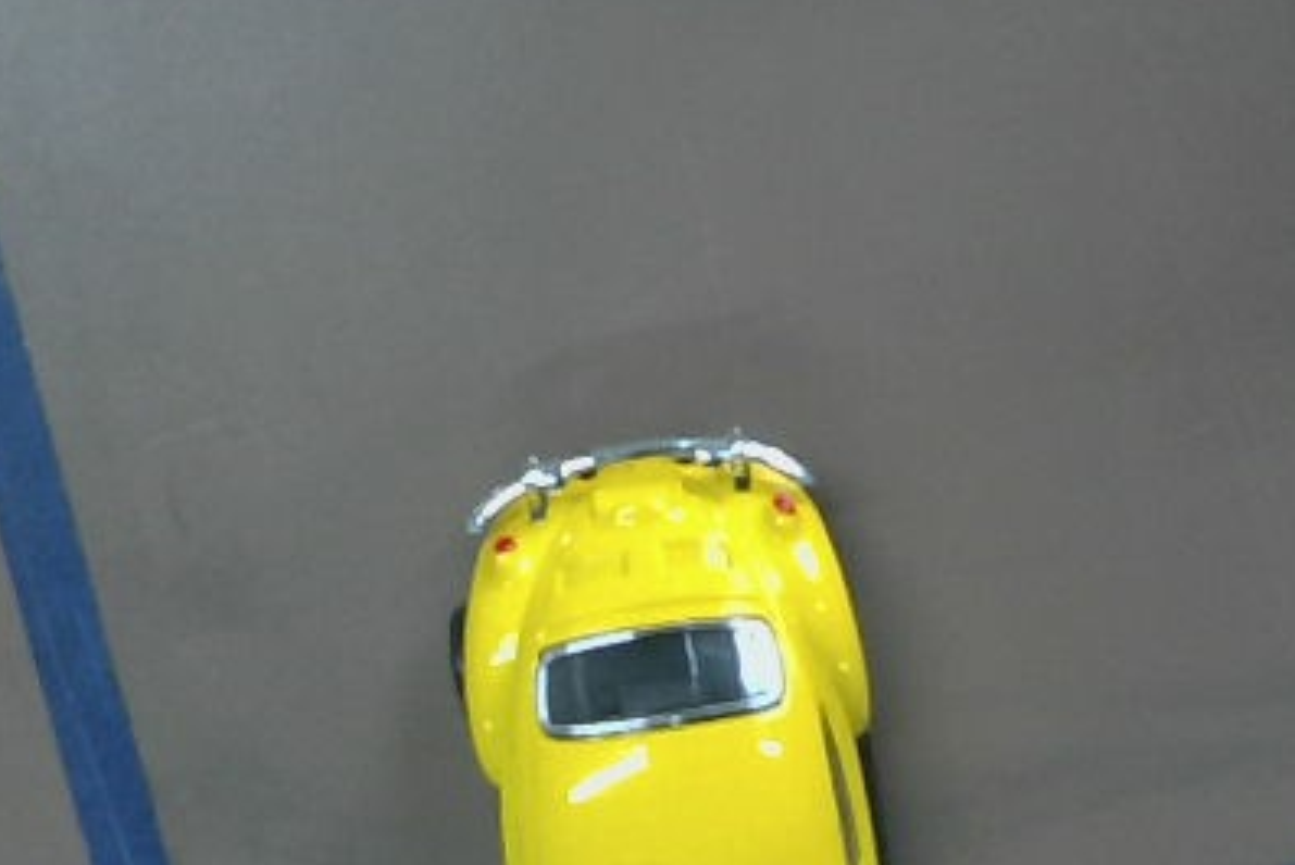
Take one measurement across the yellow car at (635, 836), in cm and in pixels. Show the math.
Real size ≈ 4.1 cm
Edges: (506, 858), (866, 798)
Size in pixels = sqrt((866 - 506)^2 + (858 - 798)^2) = 365 px
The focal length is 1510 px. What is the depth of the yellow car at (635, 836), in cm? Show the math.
Depth = focal length * real size / size in pixels = 1510 * 4.1 / 365 = 17.0 cm
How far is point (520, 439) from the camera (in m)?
0.193
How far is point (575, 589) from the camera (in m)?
0.172
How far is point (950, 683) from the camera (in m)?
0.193
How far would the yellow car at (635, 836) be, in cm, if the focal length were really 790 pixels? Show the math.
Depth = focal length * real size / size in pixels = 790 * 4.1 / 365 = 8.9 cm
